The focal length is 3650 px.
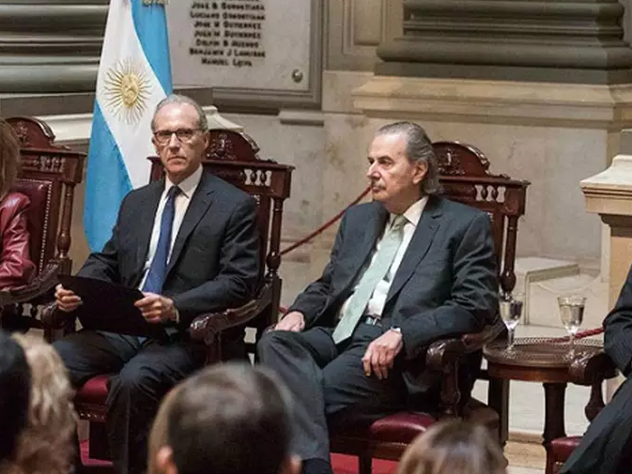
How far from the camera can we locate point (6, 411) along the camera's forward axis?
5.60 m

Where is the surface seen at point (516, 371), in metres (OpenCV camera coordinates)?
(0.55, 0.37, 10.11)

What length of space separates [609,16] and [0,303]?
7.20 metres

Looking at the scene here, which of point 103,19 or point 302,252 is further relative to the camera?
point 302,252

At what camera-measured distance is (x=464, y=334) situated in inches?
411

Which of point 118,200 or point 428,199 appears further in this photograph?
point 118,200

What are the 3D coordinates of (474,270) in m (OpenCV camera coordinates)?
(0.46, 0.10, 10.67)

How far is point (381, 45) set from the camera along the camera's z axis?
19191mm

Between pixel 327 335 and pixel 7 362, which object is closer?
pixel 7 362

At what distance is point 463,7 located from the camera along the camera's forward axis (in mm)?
18494

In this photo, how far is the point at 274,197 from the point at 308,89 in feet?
27.8

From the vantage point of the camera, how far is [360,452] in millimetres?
10330

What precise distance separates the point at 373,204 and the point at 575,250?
6.78 meters

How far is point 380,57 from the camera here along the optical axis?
19134mm

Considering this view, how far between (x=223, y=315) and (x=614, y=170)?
1448mm

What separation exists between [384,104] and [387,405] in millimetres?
8660

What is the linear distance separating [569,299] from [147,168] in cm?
373

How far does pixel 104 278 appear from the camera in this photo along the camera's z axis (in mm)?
11759

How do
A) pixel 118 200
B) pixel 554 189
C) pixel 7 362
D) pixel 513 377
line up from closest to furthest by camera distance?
pixel 7 362 < pixel 513 377 < pixel 118 200 < pixel 554 189

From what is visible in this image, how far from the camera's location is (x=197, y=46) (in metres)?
20.8

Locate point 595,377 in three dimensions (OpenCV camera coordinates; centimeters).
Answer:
(77, 39, 1012)

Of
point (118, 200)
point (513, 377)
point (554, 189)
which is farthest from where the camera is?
point (554, 189)

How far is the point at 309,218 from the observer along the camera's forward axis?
20034 mm
